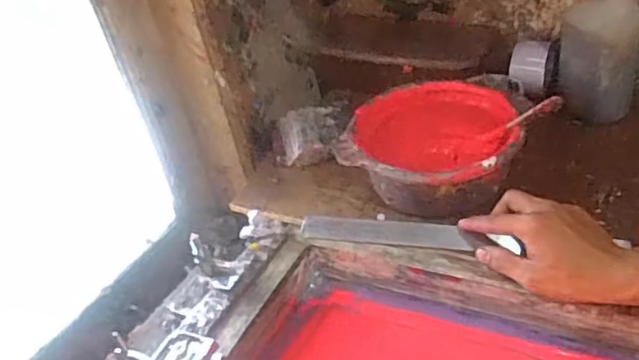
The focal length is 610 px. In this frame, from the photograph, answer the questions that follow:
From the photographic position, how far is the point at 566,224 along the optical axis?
0.494m

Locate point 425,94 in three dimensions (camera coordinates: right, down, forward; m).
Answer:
(0.133, -0.106, 0.744)

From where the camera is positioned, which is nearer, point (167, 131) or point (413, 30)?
point (167, 131)

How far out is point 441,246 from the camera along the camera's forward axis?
0.575 metres

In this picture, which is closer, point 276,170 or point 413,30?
point 276,170

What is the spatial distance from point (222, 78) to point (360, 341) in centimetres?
38.0

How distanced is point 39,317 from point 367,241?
159.5 centimetres

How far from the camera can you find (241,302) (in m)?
0.568

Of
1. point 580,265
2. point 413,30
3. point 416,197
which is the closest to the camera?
point 580,265

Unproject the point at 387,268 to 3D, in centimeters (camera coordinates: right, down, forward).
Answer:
(6.7, 8.4, 58.2)

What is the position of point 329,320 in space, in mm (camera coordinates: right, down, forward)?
(13, 131, 576)

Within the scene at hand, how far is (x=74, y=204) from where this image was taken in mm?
2047

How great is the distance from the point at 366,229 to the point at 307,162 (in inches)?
7.86

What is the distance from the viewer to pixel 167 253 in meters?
0.828

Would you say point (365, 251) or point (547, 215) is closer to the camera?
point (547, 215)

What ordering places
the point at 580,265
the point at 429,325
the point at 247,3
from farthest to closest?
the point at 247,3 > the point at 429,325 > the point at 580,265

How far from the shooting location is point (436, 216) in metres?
0.675

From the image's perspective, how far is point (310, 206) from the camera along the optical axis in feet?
2.384

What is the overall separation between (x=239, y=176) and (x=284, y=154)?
0.105 m

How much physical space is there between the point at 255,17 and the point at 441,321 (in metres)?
0.468

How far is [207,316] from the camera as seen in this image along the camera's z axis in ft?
1.828

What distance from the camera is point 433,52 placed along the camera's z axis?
0.920 m

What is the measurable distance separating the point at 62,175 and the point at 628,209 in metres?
1.725
